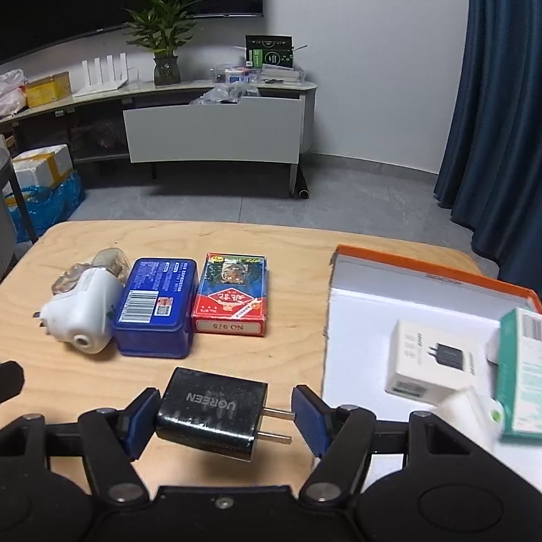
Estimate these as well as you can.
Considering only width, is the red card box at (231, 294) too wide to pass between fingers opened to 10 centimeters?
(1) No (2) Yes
1
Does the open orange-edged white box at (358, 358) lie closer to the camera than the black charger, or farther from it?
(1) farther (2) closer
1
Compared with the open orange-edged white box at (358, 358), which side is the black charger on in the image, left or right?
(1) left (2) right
1
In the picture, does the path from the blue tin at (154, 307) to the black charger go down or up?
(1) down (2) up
1
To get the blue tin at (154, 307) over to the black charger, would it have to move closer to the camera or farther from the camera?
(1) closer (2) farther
1
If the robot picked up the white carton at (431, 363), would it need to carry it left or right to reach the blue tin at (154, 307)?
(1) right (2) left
2
